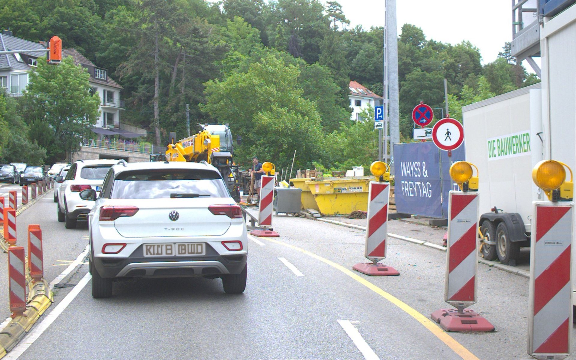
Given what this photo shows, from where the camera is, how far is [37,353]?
8443 millimetres

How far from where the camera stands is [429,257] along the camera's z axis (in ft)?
55.9

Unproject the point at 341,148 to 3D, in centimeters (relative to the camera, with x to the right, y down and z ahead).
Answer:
(397, -198, 7312)

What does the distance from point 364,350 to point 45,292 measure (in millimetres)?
4761

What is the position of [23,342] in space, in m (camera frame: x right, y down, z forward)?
(-2.24, 1.41, 8.79)

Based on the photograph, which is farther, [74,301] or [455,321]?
[74,301]

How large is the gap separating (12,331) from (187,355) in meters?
1.78

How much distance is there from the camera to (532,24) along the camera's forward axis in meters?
11.5

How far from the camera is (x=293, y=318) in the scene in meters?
10.4

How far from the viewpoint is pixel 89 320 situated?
402 inches

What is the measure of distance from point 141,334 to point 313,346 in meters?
1.70

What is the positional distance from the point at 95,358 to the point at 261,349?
1366mm

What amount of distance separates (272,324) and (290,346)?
1.15 metres

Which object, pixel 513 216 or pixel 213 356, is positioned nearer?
pixel 213 356

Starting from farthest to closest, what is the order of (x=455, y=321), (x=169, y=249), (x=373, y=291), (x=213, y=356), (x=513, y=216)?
1. (x=513, y=216)
2. (x=373, y=291)
3. (x=169, y=249)
4. (x=455, y=321)
5. (x=213, y=356)

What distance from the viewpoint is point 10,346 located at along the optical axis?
8.39 metres

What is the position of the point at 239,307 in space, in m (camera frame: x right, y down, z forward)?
(-0.50, 1.40, 11.06)

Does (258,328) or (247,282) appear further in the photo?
(247,282)

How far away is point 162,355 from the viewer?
8.39 metres

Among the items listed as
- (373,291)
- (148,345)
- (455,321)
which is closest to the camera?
(148,345)

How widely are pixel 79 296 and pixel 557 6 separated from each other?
6265 mm

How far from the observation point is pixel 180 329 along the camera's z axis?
31.9ft

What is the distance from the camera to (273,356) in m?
8.34
